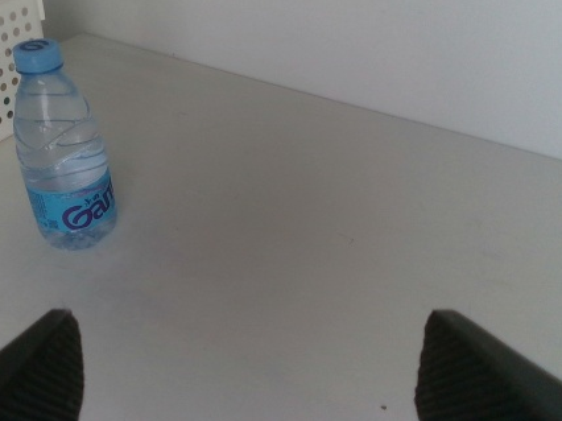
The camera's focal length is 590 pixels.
What would you say the width of the bottle is? Give it in mm. 60 millimeters
In this image, is the blue cap narrower than 47 millimeters? yes
Can you tell how far the blue cap is from the camera? Give it in mm. 396 millimeters
What's the distance from my viewpoint to the bottle? Give it in mm. 431 millimeters
From the image, estimate how long the bottle really is. Give it in mm. 168 millimeters
